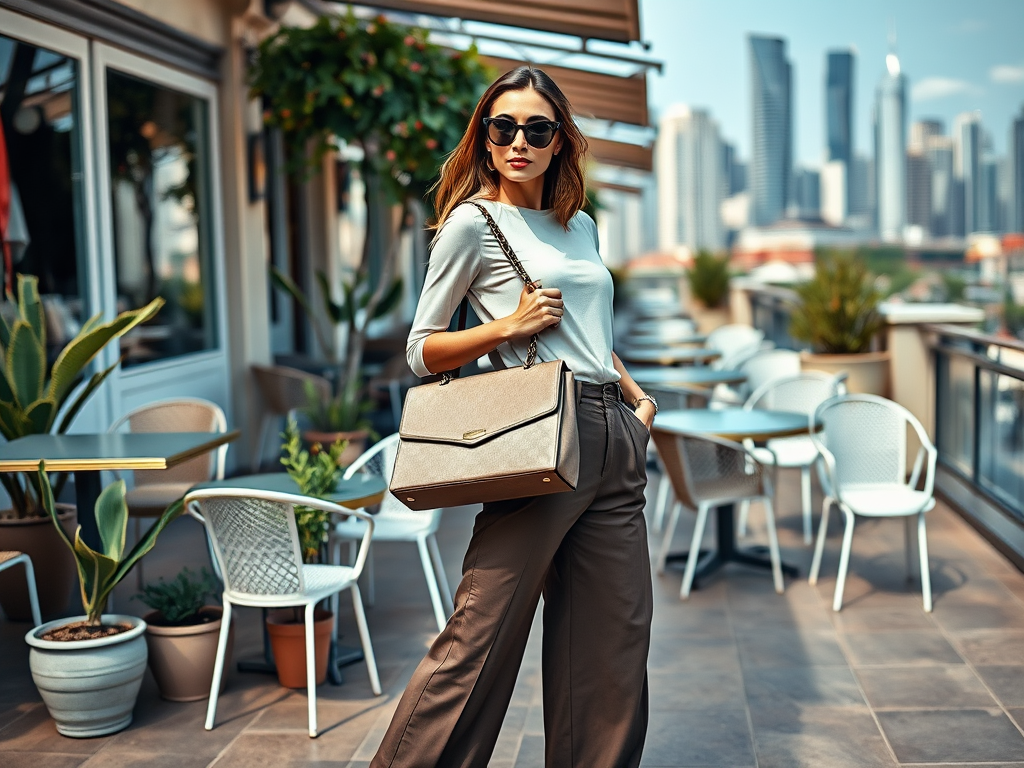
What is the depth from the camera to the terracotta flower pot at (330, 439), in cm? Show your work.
Opposite edges: (303, 436), (369, 436)
Physical size parallel to the image plane ≈ 37.0 cm
Size in pixels = 369 − 303 = 66 px
Focal length ≈ 1110 px
Distance from the camera = focal length × physical size ÷ size in pixels = 1110 × 37.0 ÷ 66 = 622.3 cm
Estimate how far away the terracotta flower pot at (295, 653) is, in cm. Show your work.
Opposite edges: (295, 608), (295, 688)
Physical size parallel to the image plane ≈ 24.7 cm
Size in pixels = 688 − 608 = 80 px
Distance from the camera = focal length × physical size ÷ size in pixels = 1110 × 24.7 ÷ 80 = 342.7 cm
